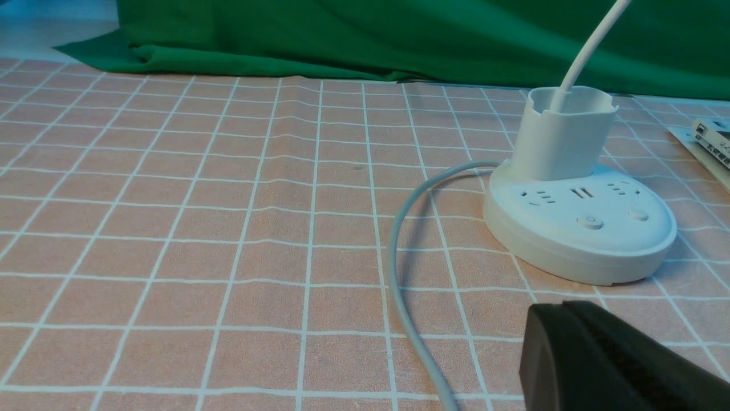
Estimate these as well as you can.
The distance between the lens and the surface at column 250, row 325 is 30 cm.
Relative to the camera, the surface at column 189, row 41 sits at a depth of 61 cm.
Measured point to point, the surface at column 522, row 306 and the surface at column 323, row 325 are 13 cm apart.
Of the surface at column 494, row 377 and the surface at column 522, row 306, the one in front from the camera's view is the surface at column 494, row 377.
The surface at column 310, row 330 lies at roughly 30 cm from the camera.
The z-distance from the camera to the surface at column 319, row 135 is 50 cm.
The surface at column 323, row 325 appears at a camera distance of 30 cm.
